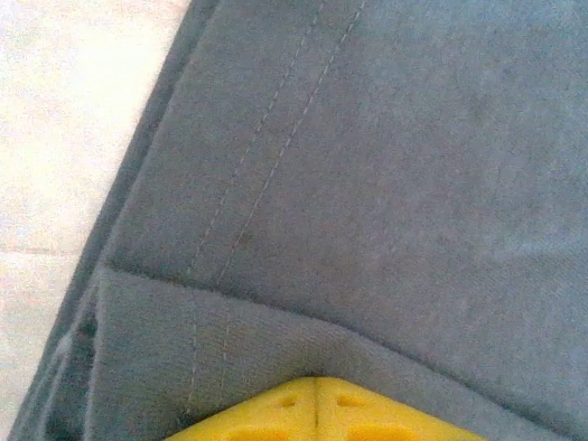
- If you measured straight from pixel (62, 83) to the fabric at (431, 168) with a ruler, what would you get?
[A] 0.069 meters [B] 0.100 meters
- A
- For this image, determine the depth of pixel (336, 349).
[A] 0.053 meters [B] 0.086 meters [C] 0.020 meters [D] 0.033 meters
- B
- the depth at the fabric at (431, 168)?
[A] 0.133 meters [B] 0.056 meters [C] 0.086 meters [D] 0.205 meters
- C
- Give me the range from the camera to pixel (201, 428).
[A] 0.118 meters [B] 0.069 meters
- B
